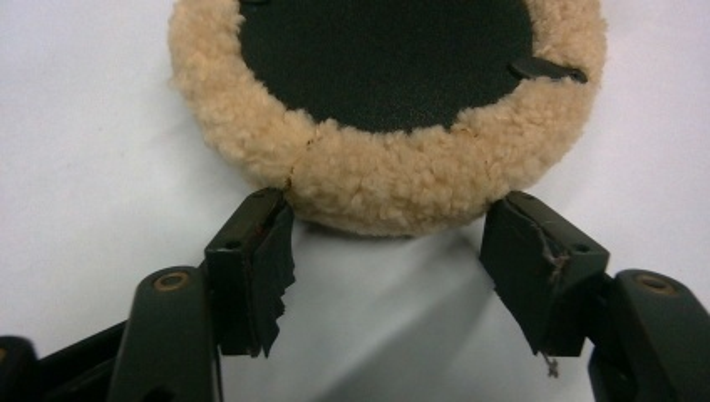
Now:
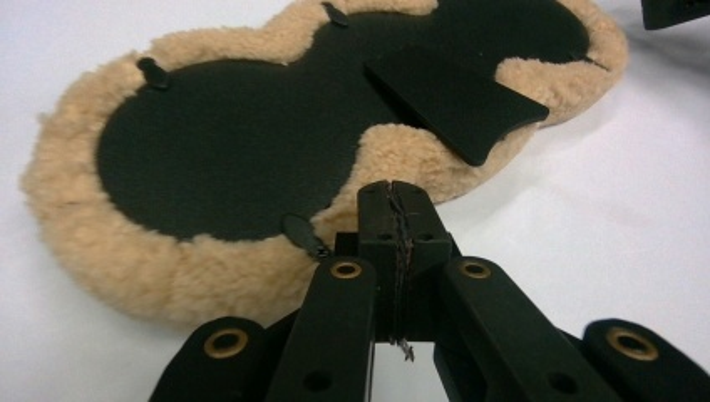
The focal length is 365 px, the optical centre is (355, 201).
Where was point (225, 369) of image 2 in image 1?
on the gripper
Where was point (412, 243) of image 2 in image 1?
on the gripper
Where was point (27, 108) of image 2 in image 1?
out of view
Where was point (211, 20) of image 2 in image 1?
out of view
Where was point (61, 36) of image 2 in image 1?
out of view
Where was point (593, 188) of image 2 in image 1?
out of view
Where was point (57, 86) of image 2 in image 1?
out of view
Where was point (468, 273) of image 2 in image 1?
on the gripper
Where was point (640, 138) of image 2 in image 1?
out of view
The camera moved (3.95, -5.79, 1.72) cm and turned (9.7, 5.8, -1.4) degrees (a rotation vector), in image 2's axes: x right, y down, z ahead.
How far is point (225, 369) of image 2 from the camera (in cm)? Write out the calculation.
Same point in image 1: it moves with the camera, so can't triangulate
Depth by eye ≈ 5.3 cm
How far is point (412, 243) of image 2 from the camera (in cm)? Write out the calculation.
Same point in image 1: it moves with the camera, so can't triangulate
Depth by eye ≈ 7.8 cm
